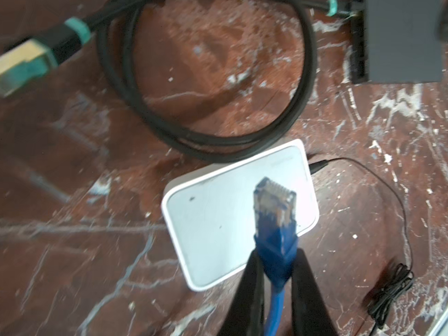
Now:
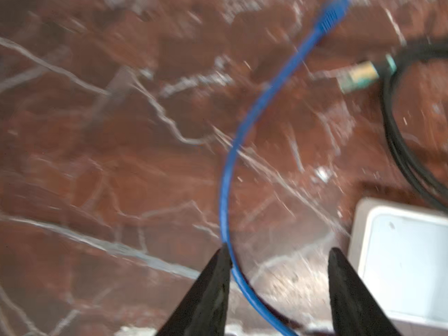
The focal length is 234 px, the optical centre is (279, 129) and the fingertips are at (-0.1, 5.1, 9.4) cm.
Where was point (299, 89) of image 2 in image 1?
out of view
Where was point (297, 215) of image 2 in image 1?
[92, 249]
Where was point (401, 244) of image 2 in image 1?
[209, 207]
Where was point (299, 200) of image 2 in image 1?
[86, 232]
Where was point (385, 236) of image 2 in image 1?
[190, 211]
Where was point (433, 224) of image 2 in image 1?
[233, 169]
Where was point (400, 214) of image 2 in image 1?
[195, 182]
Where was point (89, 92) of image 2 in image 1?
out of view
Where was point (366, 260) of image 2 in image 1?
[181, 246]
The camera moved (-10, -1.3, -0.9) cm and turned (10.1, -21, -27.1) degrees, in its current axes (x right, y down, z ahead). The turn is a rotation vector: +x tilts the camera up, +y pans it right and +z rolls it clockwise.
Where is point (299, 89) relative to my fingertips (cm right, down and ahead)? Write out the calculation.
Same point in image 1: out of view, so can't triangulate
Depth by eye ≈ 18.6 cm
Right of the camera ≈ 1.6 cm
Down from the camera ≈ -2.9 cm
Offset = (right, down, depth) − fingertips = (1.6, -2.9, 18.6) − (-0.1, 5.1, 9.4) = (1.7, -8.0, 9.2) cm
Between the fingers? no
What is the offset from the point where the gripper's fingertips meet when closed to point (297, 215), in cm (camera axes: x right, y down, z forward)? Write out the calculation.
Same point in image 1: (92, 249)
Lens distortion: small
Corrected for the turn = (92, 249) rotated by (-10.1, 21, 27.1) degrees = (160, 202)
Disparity in x = 160 − 297 = -137 px
Pixels from centre = 160 − 279 = -119 px
Depth = (focal length × move right − pixels from centre × move ahead) ÷ disparity = (234 × (-10) − (-119) × (-0.9)) ÷ (-137) = (-2340 − 107.1) ÷ (-137) = -2447.1 ÷ (-137) = 17.9 cm
Right of the camera ≈ 1.4 cm
Down from the camera ≈ 6.2 cm
Offset = (right, down, depth) − fingertips = (1.4, 6.2, 17.9) − (-0.1, 5.1, 9.4) = (1.5, 1.1, 8.5) cm
Between the fingers? no
